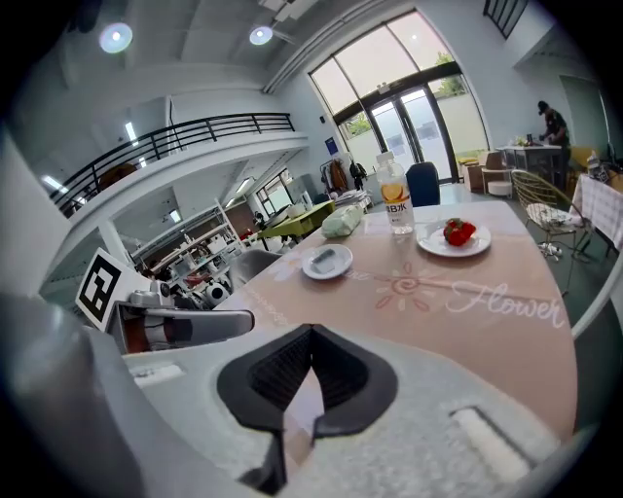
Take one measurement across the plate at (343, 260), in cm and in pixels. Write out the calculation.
Physical size ≈ 12.3 cm
Edge pixels: (304, 271), (351, 252)
Size in pixels = sqrt((351 - 304)^2 + (271 - 252)^2) = 51 px
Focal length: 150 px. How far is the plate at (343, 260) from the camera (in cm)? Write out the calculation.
Distance = focal length * physical size / size in pixels = 150 * 12.3 / 51 = 36.2 cm
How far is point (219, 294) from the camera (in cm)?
200.2
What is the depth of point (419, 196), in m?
1.14
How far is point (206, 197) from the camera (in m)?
3.94
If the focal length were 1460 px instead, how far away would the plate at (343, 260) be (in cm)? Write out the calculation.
Distance = focal length * physical size / size in pixels = 1460 * 12.3 / 51 = 352.1 cm
